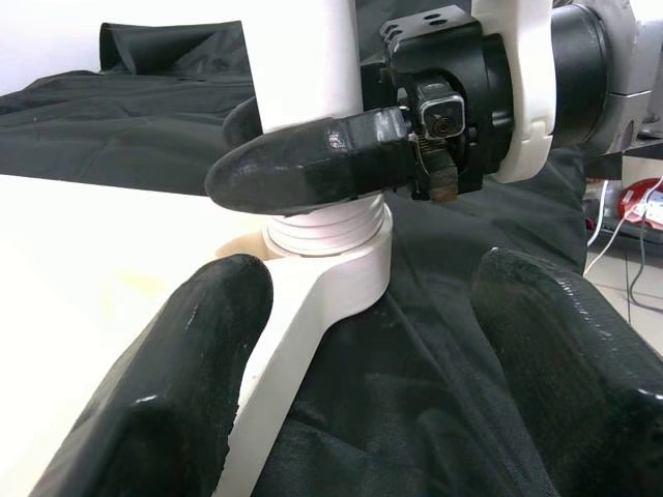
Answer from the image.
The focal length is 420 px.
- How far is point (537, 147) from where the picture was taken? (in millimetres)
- Around 128mm.
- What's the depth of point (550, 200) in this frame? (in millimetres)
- Estimated at 230mm.
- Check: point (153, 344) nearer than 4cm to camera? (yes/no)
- no
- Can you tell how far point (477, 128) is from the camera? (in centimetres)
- Depth: 12.5cm.
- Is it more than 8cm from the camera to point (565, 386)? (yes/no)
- no
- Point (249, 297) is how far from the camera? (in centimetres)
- Roughly 8.5cm.
